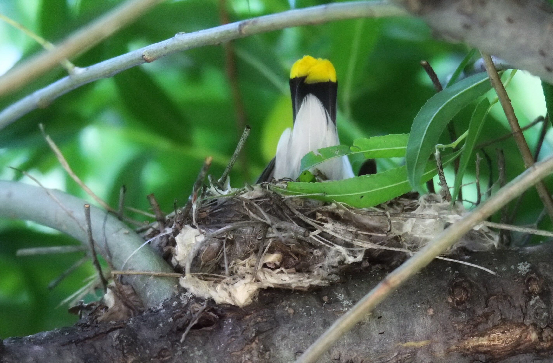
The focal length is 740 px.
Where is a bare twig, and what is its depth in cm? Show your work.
Location: (449, 124)
Edges: (427, 61), (459, 200)
Span in pixels = sqrt((459 - 427)**2 + (200 - 61)**2) = 143 px
Real span ~ 6.6 cm
Distance from the camera = focal length * real span / span in pixels = 740 * 6.6 / 143 = 34.2 cm
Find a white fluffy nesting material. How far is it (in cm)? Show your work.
Location: (247, 282)
Edges: (183, 287), (324, 272)
Span in pixels = sqrt((324 - 183)**2 + (287 - 272)**2) = 142 px
Real span ~ 5.9 cm
Distance from the camera = focal length * real span / span in pixels = 740 * 5.9 / 142 = 30.7 cm
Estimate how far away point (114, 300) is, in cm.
31.5
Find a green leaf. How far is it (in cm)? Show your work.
Location: (364, 187)
Edges: (276, 188), (455, 157)
Span in pixels = sqrt((455 - 276)**2 + (188 - 157)**2) = 182 px
Real span ~ 7.8 cm
Distance from the camera = focal length * real span / span in pixels = 740 * 7.8 / 182 = 31.7 cm
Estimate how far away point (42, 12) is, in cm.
49.1
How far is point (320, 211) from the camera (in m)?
0.337
